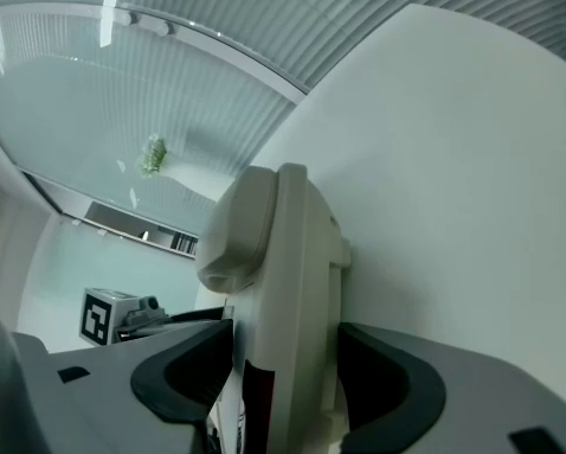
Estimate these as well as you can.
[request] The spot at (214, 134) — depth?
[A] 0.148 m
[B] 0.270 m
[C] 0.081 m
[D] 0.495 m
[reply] [D]
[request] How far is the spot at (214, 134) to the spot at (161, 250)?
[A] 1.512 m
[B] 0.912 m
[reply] [A]
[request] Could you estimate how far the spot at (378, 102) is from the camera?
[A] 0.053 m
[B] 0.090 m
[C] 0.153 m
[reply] [C]
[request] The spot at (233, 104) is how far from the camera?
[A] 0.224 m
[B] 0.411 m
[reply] [B]
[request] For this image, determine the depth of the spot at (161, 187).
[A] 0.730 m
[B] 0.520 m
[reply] [A]
